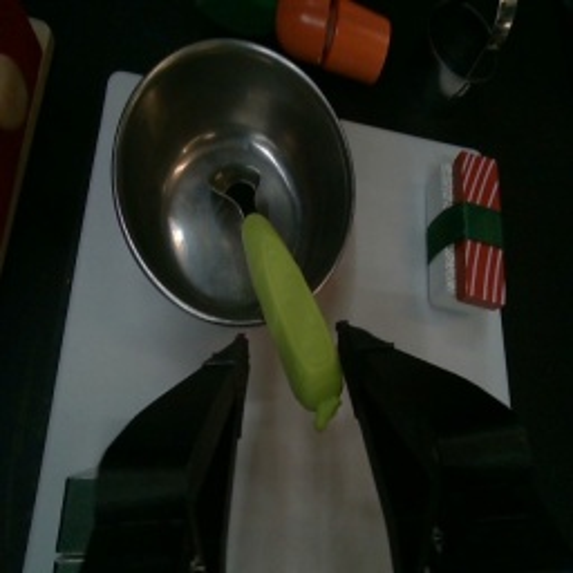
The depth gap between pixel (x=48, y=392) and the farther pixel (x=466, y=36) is 3.0 inches.
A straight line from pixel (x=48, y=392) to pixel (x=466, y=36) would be 12.7 inches long.
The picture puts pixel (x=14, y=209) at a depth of 7.6 inches.
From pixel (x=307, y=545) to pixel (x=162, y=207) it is 6.4 inches.
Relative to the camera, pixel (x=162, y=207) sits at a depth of 7.8 inches.
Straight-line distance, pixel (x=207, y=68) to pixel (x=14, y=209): 4.8 inches.
